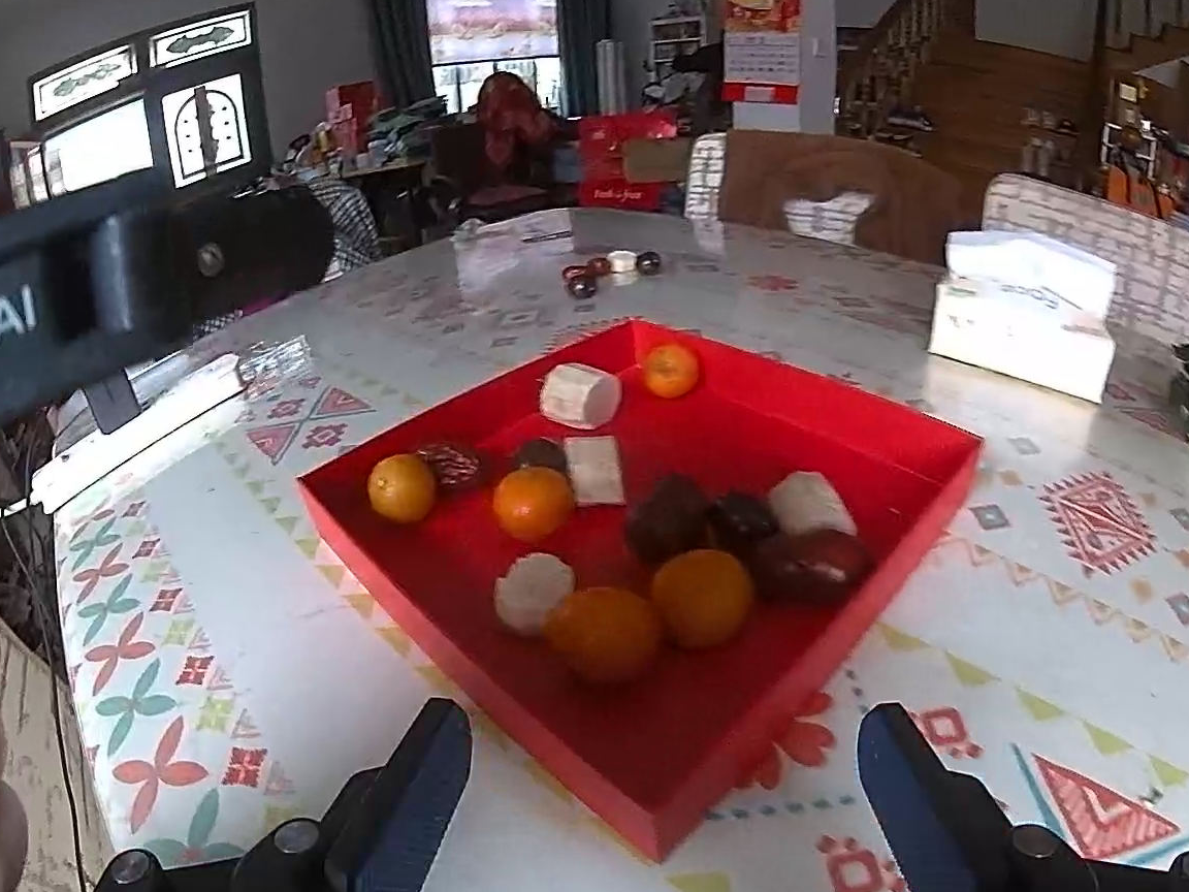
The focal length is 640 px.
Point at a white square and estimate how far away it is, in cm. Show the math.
Position in the image: (593, 470)
Edge pixels: (589, 437), (599, 504)
Size in pixels = sqrt((599 - 589)^2 + (504 - 437)^2) = 68 px
Actual size ≈ 3.0 cm
Depth = focal length * actual size / size in pixels = 640 * 3.0 / 68 = 28.2 cm
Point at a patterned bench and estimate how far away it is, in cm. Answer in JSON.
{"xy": [1135, 655], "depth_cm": 20.9}
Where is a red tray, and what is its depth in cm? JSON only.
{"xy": [890, 489], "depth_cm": 29.7}
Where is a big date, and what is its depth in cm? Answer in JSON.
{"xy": [811, 565], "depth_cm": 22.0}
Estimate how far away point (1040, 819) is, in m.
0.163
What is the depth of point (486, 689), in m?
0.184
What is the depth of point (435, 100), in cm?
331.6
